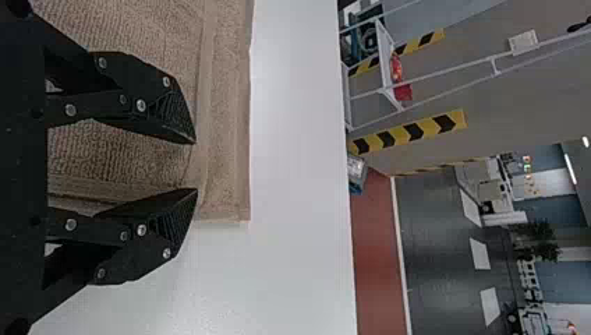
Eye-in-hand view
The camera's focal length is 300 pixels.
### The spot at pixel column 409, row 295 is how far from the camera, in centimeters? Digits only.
260.0

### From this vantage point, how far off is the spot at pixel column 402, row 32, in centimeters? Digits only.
220.9

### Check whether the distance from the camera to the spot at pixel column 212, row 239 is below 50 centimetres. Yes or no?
Yes

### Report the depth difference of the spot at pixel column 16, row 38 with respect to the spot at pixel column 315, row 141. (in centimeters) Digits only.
-26.1

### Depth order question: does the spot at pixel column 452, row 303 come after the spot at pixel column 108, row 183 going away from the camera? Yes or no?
Yes

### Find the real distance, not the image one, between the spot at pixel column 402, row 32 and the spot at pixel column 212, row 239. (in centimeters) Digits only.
238.4

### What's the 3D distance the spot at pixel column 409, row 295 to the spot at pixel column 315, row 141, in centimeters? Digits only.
268.0

